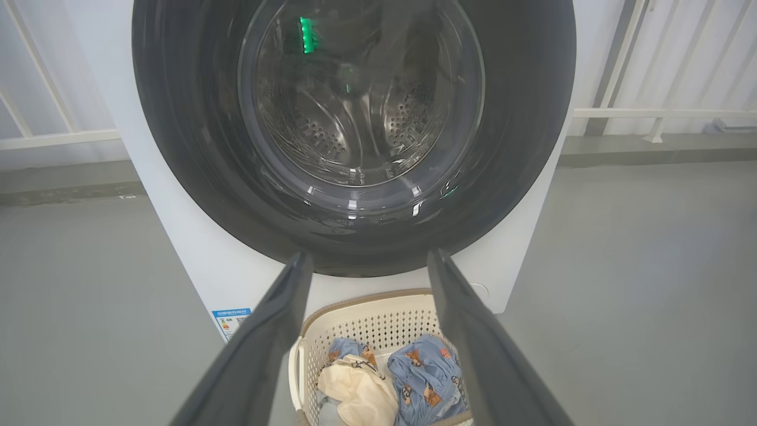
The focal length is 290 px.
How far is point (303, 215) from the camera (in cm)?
39.9
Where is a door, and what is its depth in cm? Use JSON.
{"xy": [361, 196], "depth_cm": 44.8}
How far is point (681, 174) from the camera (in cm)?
120.0
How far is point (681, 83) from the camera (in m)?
1.131
